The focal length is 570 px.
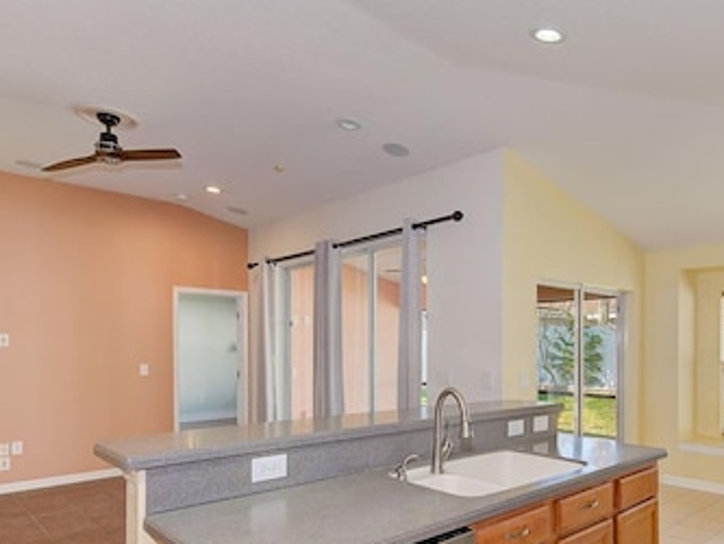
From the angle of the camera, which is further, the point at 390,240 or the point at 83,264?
the point at 83,264

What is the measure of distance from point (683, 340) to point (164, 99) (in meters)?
4.96

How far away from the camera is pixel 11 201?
6082mm

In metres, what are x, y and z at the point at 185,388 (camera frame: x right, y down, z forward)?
(-2.40, 1.69, 8.28)

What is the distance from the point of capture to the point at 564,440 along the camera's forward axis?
2.92 metres

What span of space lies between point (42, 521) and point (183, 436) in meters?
3.60

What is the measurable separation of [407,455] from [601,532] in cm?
87

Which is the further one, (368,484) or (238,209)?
(238,209)

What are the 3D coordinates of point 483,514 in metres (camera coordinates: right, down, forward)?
(0.39, 0.77, 1.68)

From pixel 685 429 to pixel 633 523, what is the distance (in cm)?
356

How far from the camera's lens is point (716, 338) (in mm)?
5285

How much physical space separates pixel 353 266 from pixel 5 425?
3615 mm

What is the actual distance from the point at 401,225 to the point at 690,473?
3712mm

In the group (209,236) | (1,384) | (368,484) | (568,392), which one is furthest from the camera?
(209,236)

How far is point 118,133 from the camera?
4.78m

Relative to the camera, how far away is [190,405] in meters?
8.30

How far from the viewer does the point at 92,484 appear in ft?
19.6

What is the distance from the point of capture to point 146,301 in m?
6.75

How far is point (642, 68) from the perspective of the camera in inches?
111

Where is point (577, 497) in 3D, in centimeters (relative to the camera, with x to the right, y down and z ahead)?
(85, 88, 204)

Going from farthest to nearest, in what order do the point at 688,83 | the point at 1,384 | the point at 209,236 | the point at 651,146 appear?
the point at 209,236
the point at 1,384
the point at 651,146
the point at 688,83

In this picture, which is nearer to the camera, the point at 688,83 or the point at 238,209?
the point at 688,83

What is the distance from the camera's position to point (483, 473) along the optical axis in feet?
8.30
